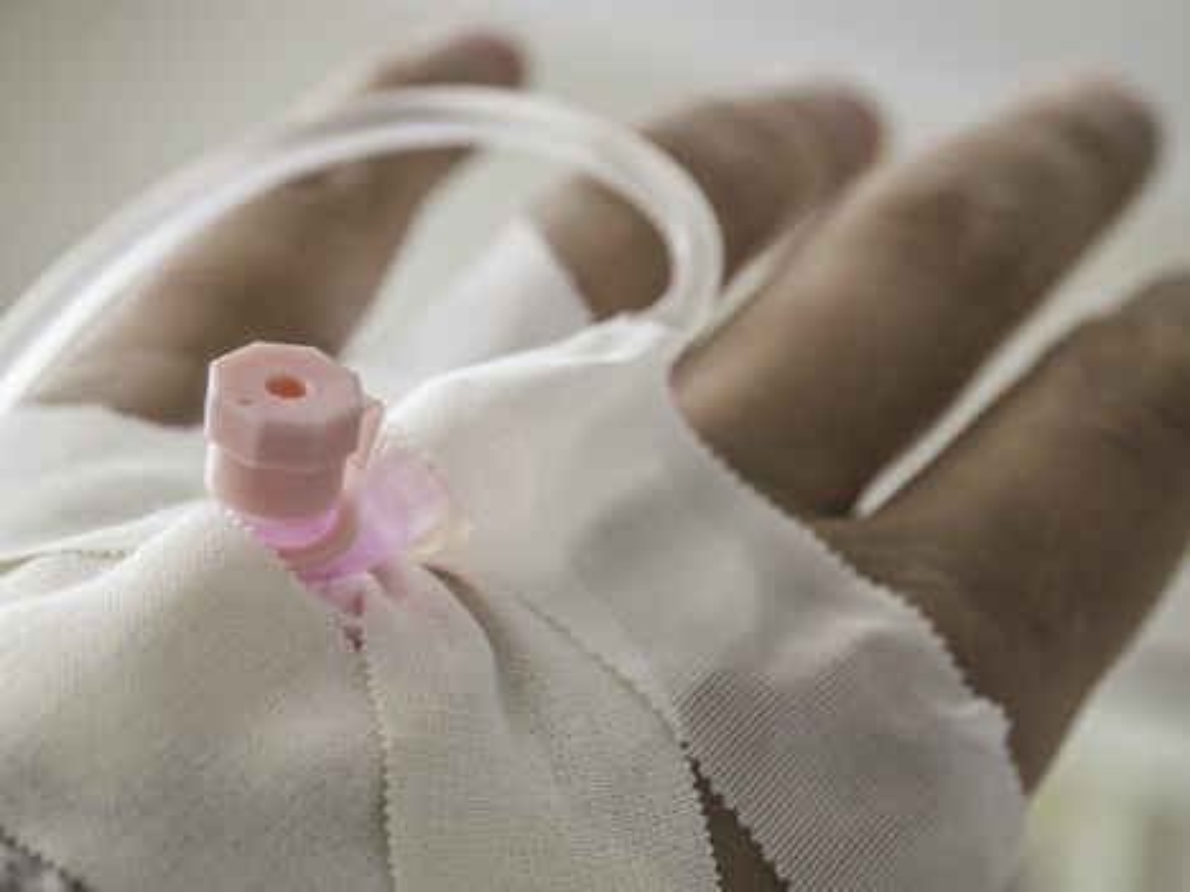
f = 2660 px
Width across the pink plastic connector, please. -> 0.9 cm
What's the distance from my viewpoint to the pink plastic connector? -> 13.1 cm
